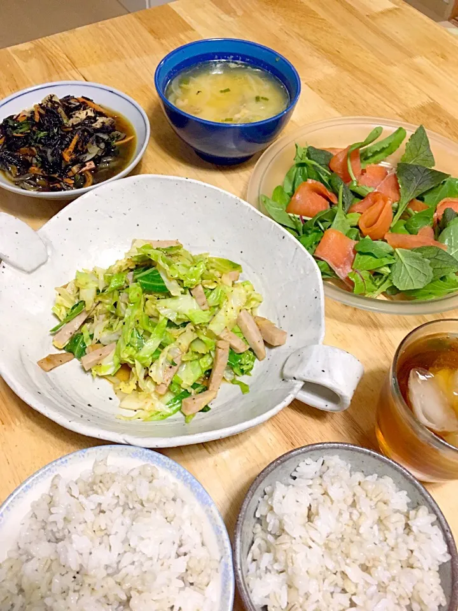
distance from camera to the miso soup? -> 63.8 cm.
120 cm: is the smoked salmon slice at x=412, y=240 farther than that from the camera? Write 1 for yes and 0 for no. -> 0
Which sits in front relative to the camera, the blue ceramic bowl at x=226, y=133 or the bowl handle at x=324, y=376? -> The bowl handle.
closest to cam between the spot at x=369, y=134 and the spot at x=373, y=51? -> The spot at x=369, y=134.
